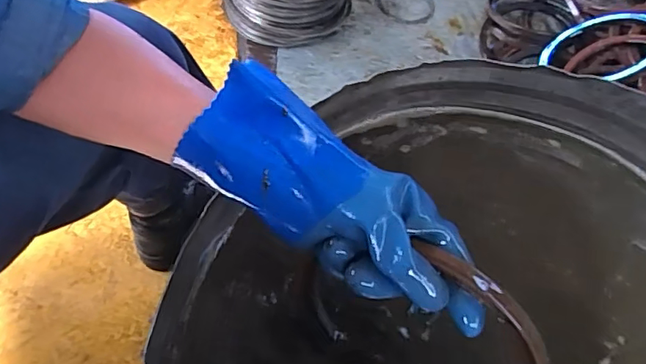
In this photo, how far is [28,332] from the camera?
0.74 meters

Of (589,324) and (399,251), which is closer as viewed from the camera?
(399,251)

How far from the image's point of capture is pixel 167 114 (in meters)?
0.34

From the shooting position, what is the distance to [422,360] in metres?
0.46

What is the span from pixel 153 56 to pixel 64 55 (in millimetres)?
56

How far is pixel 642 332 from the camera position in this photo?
1.658 feet

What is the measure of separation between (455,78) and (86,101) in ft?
1.18

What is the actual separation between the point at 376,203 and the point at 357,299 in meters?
0.18

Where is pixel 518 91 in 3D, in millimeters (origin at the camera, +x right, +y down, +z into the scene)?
(205, -97, 547)

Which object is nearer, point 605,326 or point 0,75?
point 0,75

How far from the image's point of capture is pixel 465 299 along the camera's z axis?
1.132 feet

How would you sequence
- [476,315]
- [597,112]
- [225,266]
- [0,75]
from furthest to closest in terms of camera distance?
[597,112] > [225,266] > [476,315] > [0,75]

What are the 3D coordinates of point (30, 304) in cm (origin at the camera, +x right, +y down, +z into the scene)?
(-42.8, 17.7, 75.5)

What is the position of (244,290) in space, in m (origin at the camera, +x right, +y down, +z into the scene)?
(-0.073, 0.098, 0.480)

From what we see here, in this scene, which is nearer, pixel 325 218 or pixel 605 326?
pixel 325 218

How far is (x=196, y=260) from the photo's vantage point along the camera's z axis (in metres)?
0.46

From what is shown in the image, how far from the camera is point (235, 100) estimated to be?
0.33m

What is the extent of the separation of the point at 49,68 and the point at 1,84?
1.13 inches

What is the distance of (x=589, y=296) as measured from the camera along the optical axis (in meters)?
0.51

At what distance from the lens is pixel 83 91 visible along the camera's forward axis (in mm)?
327

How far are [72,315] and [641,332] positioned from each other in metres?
0.71

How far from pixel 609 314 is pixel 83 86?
500mm

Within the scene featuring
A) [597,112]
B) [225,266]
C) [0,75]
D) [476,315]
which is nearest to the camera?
[0,75]
